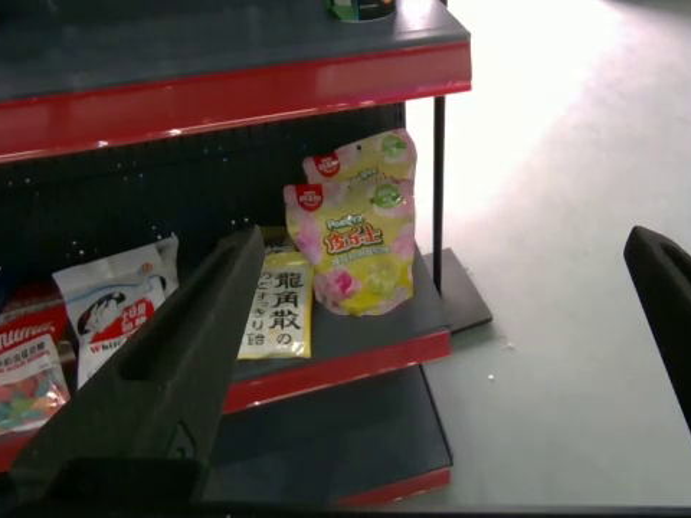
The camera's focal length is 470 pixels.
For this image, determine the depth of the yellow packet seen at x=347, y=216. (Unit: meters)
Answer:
0.625 m
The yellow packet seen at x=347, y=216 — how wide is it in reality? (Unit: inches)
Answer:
6.2 in
